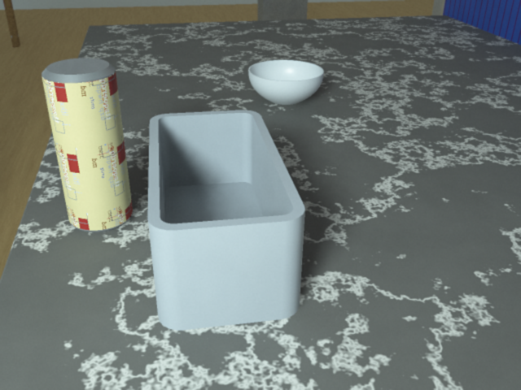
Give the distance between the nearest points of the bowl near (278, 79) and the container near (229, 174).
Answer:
Roughly 20.6 centimetres
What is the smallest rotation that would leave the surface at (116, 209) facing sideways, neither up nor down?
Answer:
Roughly 0°
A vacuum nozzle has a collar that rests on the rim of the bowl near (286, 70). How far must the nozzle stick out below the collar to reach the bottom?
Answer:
Roughly 3.6 centimetres
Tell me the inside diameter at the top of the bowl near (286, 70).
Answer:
Roughly 9.8 centimetres
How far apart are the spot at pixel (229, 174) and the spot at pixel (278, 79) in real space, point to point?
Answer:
Roughly 30.6 centimetres
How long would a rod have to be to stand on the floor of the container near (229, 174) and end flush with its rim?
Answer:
Roughly 7.0 centimetres
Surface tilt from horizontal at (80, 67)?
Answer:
Roughly 0°
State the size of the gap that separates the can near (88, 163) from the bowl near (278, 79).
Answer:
Roughly 28.3 centimetres
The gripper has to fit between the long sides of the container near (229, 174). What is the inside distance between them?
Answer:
Roughly 8.2 centimetres
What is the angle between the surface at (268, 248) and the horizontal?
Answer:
Roughly 90°
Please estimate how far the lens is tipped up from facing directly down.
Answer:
Roughly 61°
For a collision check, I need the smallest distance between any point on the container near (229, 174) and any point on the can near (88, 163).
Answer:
Roughly 2.1 centimetres
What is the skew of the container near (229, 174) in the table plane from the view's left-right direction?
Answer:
Roughly 80°
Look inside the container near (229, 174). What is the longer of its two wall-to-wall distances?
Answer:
Roughly 17.9 centimetres
